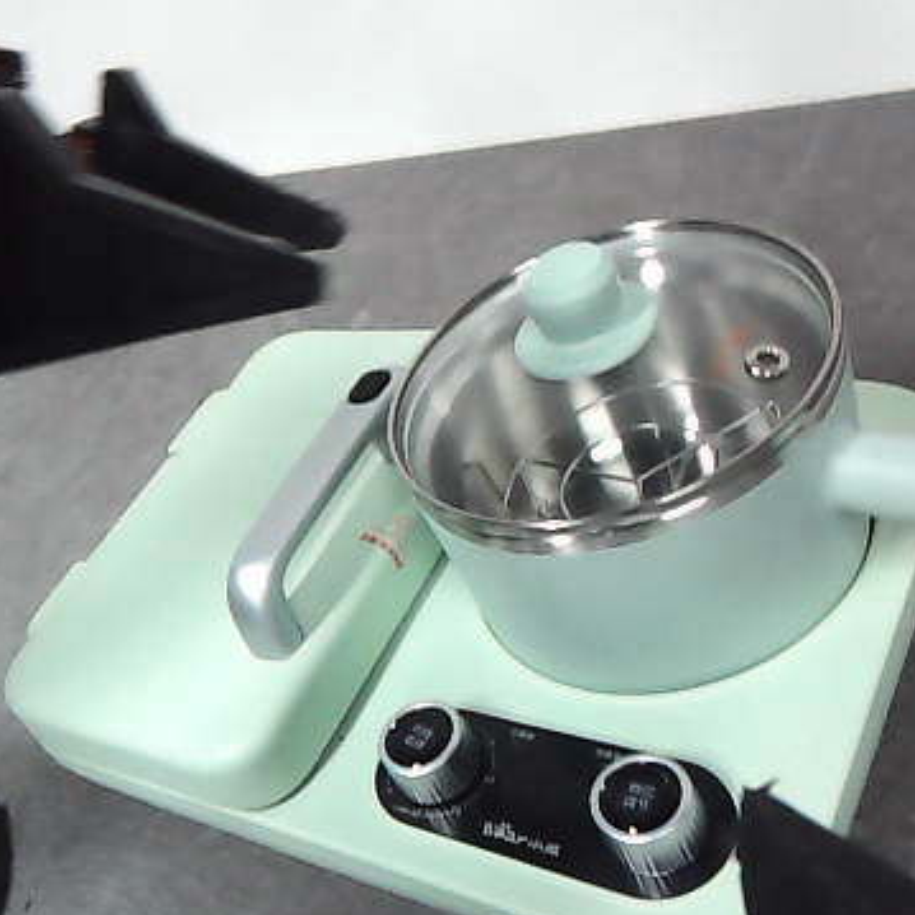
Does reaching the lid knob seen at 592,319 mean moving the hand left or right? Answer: The answer is right.
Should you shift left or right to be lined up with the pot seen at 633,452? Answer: Right for the pot seen at 633,452.
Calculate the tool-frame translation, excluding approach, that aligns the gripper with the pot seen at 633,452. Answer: Shift 91 millimeters right and 39 millimeters down.
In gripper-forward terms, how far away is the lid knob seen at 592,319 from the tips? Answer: 269 millimeters or so.
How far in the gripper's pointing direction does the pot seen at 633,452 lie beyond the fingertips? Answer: About 282 millimeters.
